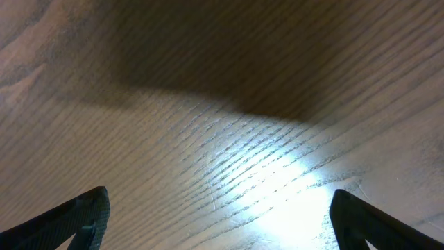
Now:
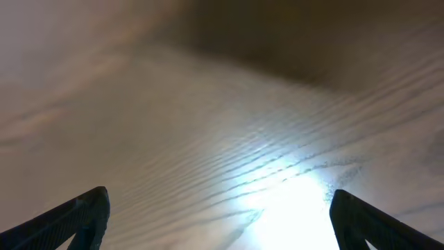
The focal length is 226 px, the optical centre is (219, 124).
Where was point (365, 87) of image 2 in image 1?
[354, 84]
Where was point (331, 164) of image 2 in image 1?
[326, 181]
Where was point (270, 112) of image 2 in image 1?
[242, 130]
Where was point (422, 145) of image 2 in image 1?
[428, 144]
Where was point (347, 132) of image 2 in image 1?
[339, 142]
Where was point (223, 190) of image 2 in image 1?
[202, 230]
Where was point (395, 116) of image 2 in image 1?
[393, 114]
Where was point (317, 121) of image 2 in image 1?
[301, 134]
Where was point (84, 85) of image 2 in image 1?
out of view
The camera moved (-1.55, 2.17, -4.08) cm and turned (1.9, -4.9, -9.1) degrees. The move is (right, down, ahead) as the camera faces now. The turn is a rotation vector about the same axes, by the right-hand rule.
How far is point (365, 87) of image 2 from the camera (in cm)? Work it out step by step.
Same point in image 1: (354, 84)
Lens distortion: small
With the camera's turn undone = (354, 84) rotated by (-1.9, 4.9, 9.1) degrees = (385, 114)
Shift in y = 114 - 87 = 27 px
Pixels from centre = 114 - 124 = -10 px
Depth = (focal length × move down - pixels from centre × move ahead) / shift = (226 × 2.17 - (-10) × (-4.08)) / 27 = (490.42 - 40.8) / 27 = 449.62 / 27 = 16.7 cm
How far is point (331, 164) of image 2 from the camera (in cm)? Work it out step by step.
Same point in image 1: (326, 181)
Lens distortion: small
With the camera's turn undone = (326, 181) rotated by (-1.9, 4.9, 9.1) degrees = (340, 211)
Shift in y = 211 - 164 = 47 px
Pixels from centre = 211 - 124 = 87 px
Depth = (focal length × move down - pixels from centre × move ahead) / shift = (226 × 2.17 - 87 × (-4.08)) / 47 = (490.42 - (-354.96)) / 47 = 845.38 / 47 = 18.0 cm
